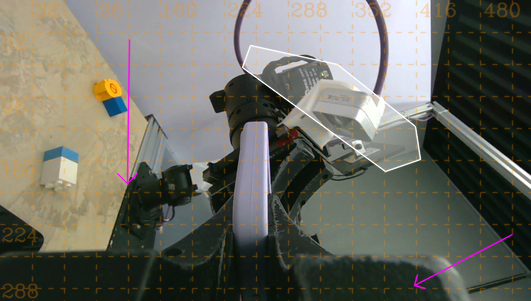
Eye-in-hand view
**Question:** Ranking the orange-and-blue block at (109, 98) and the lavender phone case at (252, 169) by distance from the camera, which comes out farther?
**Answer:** The orange-and-blue block.

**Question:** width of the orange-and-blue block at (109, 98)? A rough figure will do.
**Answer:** 2 in.

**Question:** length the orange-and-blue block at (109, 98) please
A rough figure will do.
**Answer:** 3 in.

